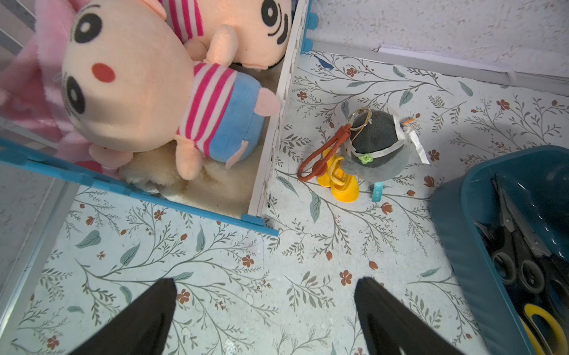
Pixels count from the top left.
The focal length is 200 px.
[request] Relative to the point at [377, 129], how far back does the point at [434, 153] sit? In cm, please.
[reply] Around 7.1 centimeters
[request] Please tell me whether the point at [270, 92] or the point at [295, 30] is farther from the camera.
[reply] The point at [295, 30]
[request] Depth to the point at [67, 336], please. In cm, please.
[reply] Around 23.7 centimeters
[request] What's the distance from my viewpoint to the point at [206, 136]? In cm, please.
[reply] Around 17.9 centimeters
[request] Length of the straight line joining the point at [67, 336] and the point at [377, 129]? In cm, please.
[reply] Around 42.6 centimeters
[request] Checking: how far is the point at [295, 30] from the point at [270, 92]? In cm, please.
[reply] Around 8.9 centimeters
